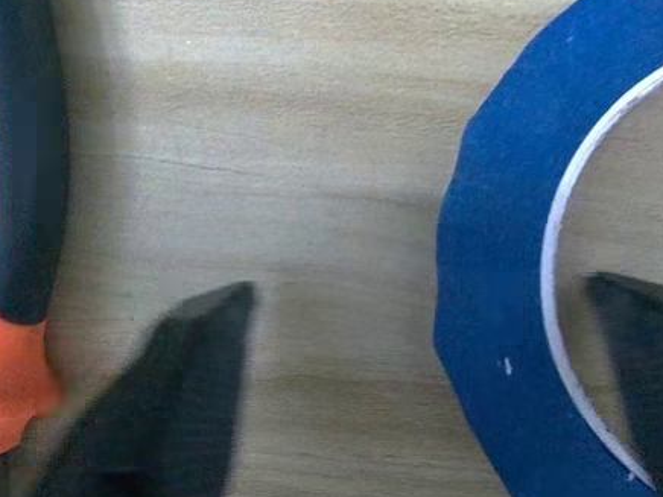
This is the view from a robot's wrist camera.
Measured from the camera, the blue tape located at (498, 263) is 10.2 cm away.
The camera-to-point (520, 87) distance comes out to 10.4 cm.
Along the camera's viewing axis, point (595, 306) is 10.3 cm out.
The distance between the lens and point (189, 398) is 7.5 cm.
